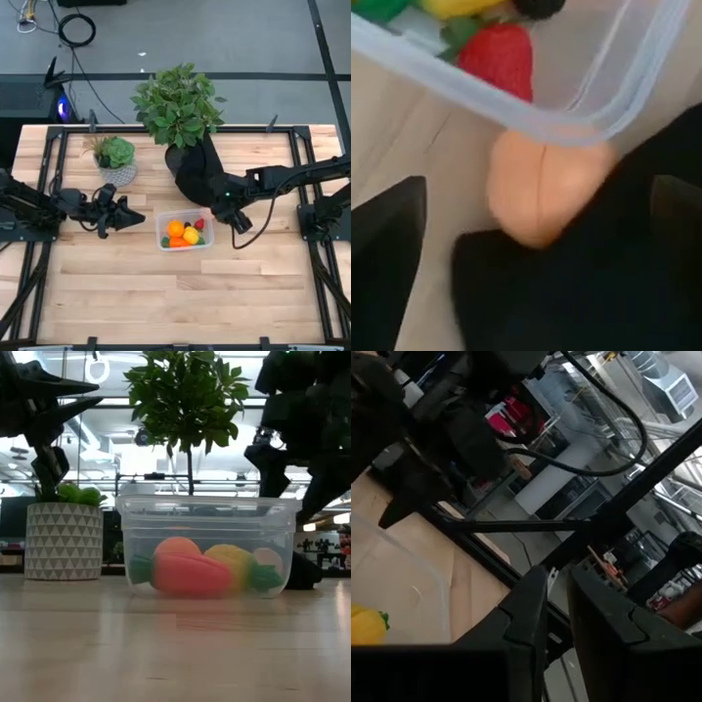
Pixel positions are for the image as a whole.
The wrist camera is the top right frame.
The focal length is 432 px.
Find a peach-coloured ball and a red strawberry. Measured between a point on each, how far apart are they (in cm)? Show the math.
Peach-coloured ball: pixel (537, 189), depth ≈ 15.1 cm
Red strawberry: pixel (498, 56), depth ≈ 16.8 cm
Offset in the image plane ≈ 5.1 cm
Depth offset = 16.8 - 15.1 = 1.7 cm
Distance = √(offset in the image plane² + depth offset²) = √(5.1² + 1.7²) = 5.4 cm
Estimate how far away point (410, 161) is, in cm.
18.4
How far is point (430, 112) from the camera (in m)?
0.188
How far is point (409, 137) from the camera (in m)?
0.184
